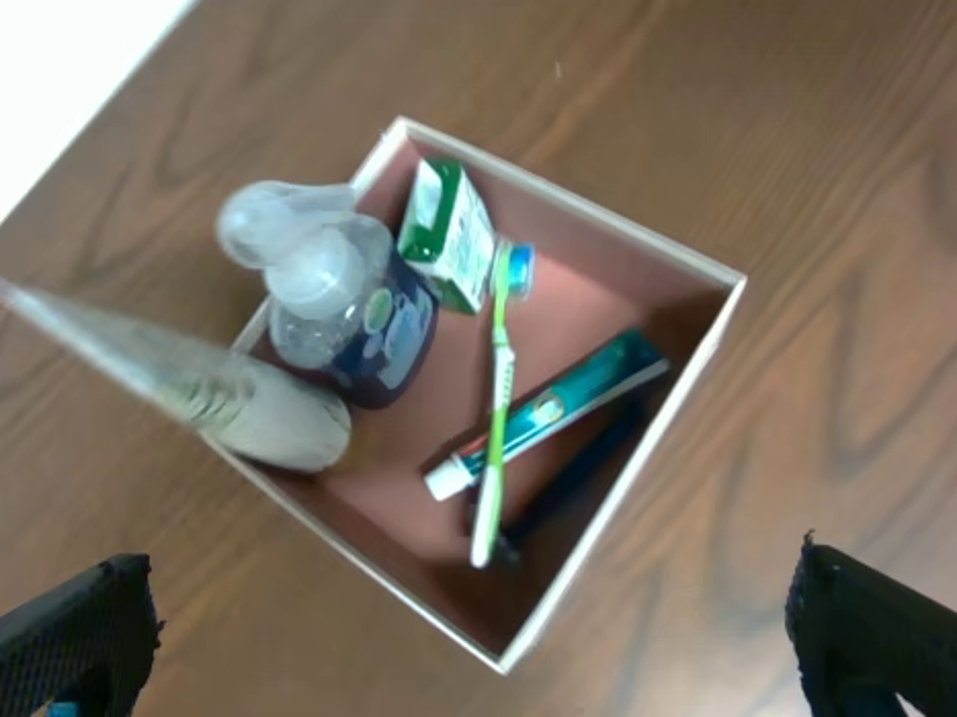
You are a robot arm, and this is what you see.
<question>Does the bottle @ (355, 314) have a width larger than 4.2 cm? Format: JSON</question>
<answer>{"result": true}</answer>
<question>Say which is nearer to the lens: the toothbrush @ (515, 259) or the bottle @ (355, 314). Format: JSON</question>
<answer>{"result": "bottle"}</answer>
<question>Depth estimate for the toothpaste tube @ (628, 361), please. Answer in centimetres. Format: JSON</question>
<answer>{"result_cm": 36.9}</answer>
